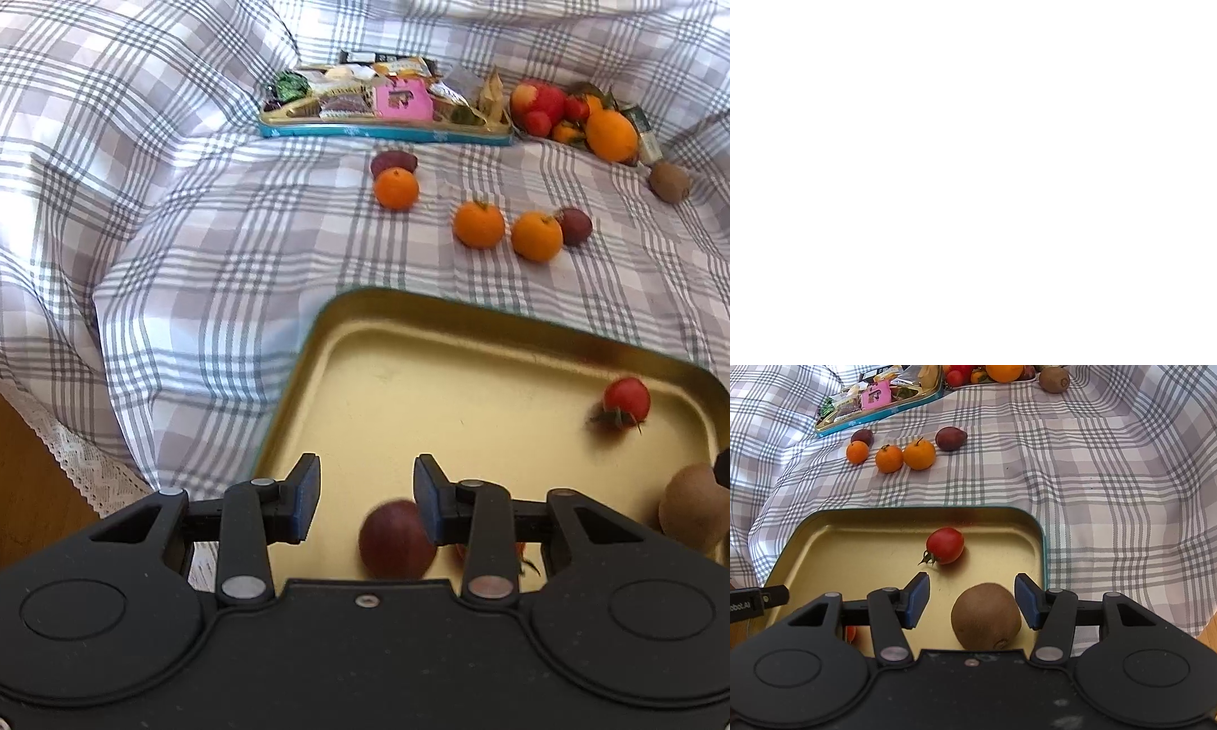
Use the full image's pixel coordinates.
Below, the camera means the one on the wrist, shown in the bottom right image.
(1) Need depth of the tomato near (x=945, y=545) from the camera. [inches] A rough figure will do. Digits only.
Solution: 10
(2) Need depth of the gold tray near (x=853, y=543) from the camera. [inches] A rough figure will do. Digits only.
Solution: 12
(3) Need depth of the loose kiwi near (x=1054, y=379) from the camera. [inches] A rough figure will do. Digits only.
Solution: 16
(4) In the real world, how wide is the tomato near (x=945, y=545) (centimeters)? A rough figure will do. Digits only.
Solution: 4
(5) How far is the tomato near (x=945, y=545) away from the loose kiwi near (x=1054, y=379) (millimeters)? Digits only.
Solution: 357
